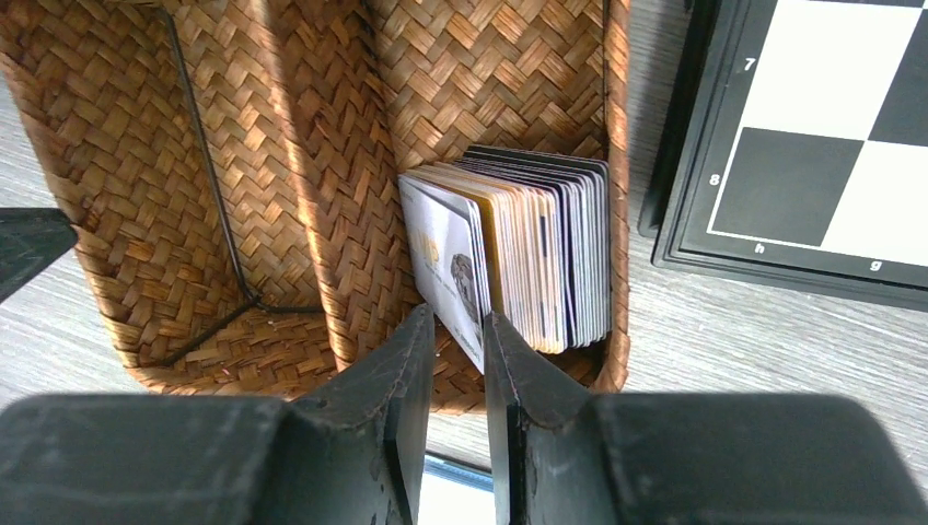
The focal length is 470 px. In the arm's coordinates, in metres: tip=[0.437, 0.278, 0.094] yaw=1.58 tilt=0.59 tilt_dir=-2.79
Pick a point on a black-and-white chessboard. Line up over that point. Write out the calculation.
Black-and-white chessboard: pixel (797, 213)
Going straight down, the gripper lands at: (463, 306)
Error right in the picture ≈ 0.106 m
Error up in the picture ≈ 0.030 m
Picture right, in the arm's axes = (cos(yaw), sin(yaw)) = (cos(1.58), sin(1.58)) = (-0.009, 1.000)
Picture up, in the arm's axes = (-sin(yaw), cos(yaw)) = (-1.000, -0.009)
Move = error right × picture right + error up × picture up = 0.106 × (-0.009, 1.000) + 0.030 × (-1.000, -0.009) = (-0.031, 0.106) m
Goal = tip + move = (0.437, 0.278) + (-0.031, 0.106) = (0.406, 0.384) m
Length of the move = √((-0.031)² + 0.106²) = 0.110 m
Already lined up (within 0.02 m)? 0.110 ≥ 0.02, so no
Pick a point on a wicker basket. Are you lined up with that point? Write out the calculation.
Wicker basket: pixel (346, 90)
Going straight down, the gripper lands at: (463, 306)
Error right in the picture ≈ -0.051 m
Error up in the picture ≈ 0.068 m
Picture right, in the arm's axes = (cos(yaw), sin(yaw)) = (cos(1.58), sin(1.58)) = (-0.009, 1.000)
Picture up, in the arm's axes = (-sin(yaw), cos(yaw)) = (-1.000, -0.009)
Move = error right × picture right + error up × picture up = -0.051 × (-0.009, 1.000) + 0.068 × (-1.000, -0.009) = (-0.068, -0.052) m
Goal = tip + move = (0.437, 0.278) + (-0.068, -0.052) = (0.369, 0.226) m
Length of the move = √((-0.068)² + (-0.052)²) = 0.086 m
Lined up (within 0.02 m)? 0.086 ≥ 0.02, so no
